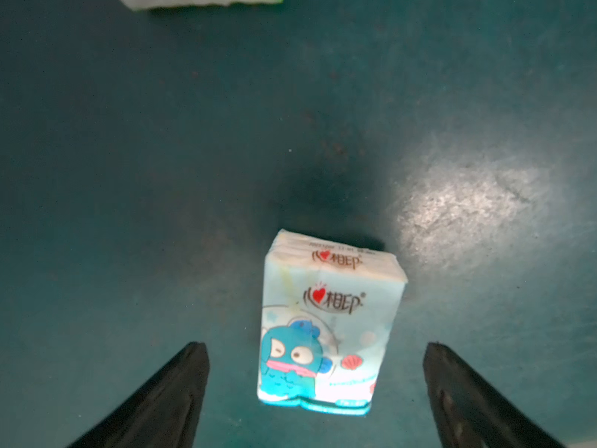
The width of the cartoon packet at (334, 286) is 5 centimetres.
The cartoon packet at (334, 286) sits 9 centimetres from the camera.
